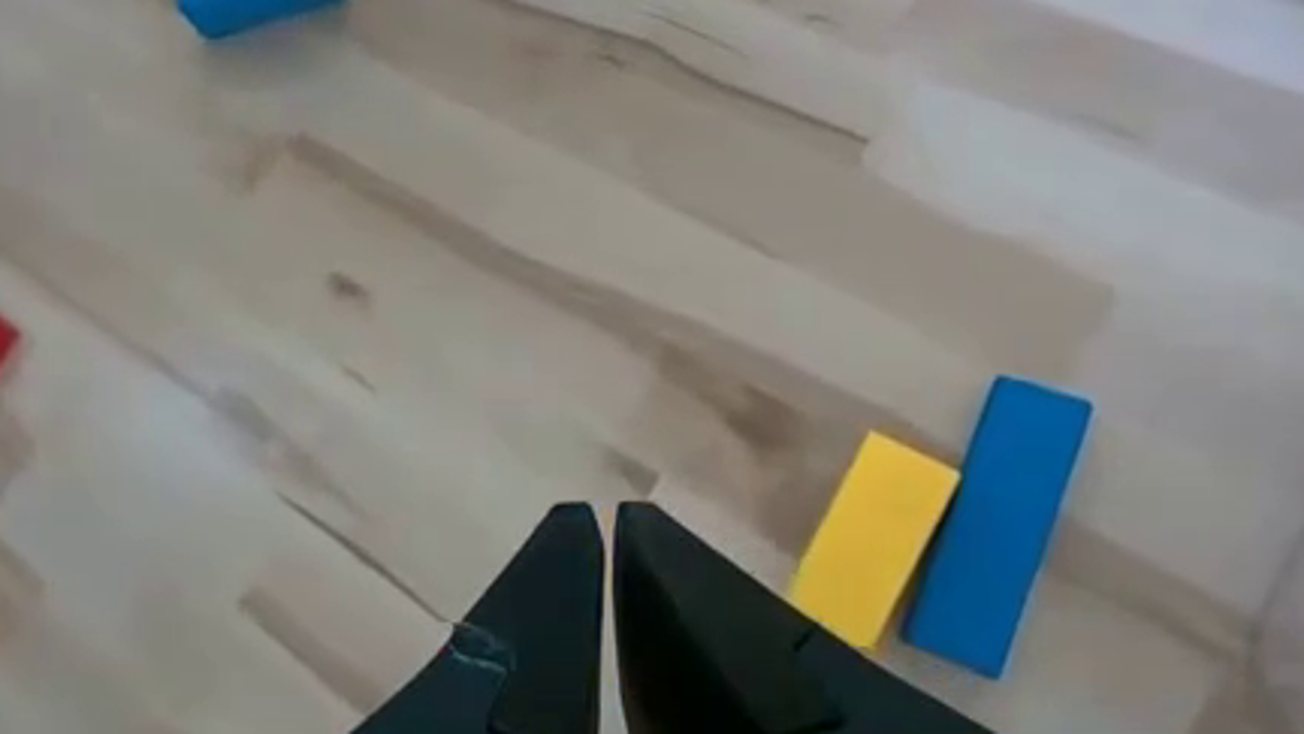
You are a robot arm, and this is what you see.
From the image, estimate how long the small rectangular blue block at 994,539 really is. Answer: 8.8 centimeters.
